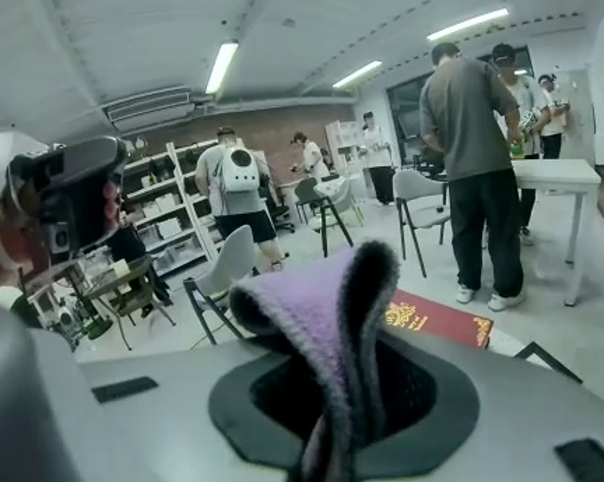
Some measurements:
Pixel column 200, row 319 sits 1.29m from the camera.
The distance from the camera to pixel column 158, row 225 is 3.22m.
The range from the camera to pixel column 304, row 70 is 3.45m.
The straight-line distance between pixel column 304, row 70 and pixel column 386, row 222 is 3.43m.
